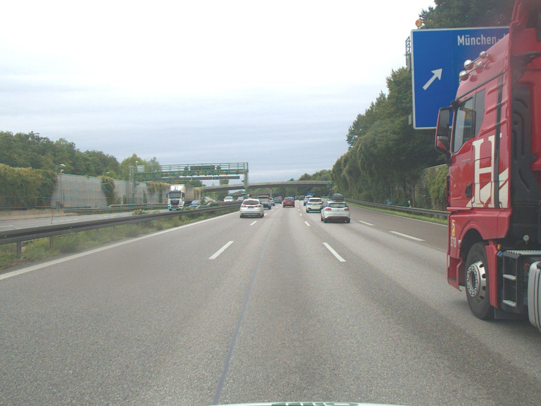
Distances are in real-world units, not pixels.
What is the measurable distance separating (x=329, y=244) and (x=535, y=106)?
13.1m

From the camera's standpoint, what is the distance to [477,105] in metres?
7.17

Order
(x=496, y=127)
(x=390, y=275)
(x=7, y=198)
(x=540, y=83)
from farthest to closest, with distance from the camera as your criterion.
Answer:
(x=7, y=198) → (x=390, y=275) → (x=496, y=127) → (x=540, y=83)

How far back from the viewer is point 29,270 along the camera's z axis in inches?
461

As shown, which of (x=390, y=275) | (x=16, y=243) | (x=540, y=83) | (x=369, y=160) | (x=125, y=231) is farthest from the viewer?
(x=369, y=160)

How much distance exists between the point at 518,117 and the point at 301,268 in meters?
6.87

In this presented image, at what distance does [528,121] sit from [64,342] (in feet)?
18.1

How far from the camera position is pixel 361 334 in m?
6.27

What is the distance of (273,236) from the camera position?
2266 centimetres

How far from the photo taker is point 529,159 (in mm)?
5804

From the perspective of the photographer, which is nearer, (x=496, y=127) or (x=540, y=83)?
(x=540, y=83)

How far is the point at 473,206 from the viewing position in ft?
24.7

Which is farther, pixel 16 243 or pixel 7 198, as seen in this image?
pixel 7 198

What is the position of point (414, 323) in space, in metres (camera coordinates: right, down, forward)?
(1.82, 1.45, 6.84)

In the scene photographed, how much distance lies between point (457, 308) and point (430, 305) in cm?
41

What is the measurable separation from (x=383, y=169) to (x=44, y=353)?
67.9 meters

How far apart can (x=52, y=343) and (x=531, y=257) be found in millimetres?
5140

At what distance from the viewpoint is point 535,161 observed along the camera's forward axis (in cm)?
571

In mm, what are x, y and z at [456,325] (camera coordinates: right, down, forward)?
(2292, 1437, 6677)

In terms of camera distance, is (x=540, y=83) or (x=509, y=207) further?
(x=509, y=207)

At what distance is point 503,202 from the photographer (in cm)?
650

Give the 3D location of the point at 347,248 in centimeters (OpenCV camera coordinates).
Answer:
(247, 138, 1743)

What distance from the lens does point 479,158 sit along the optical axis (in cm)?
731
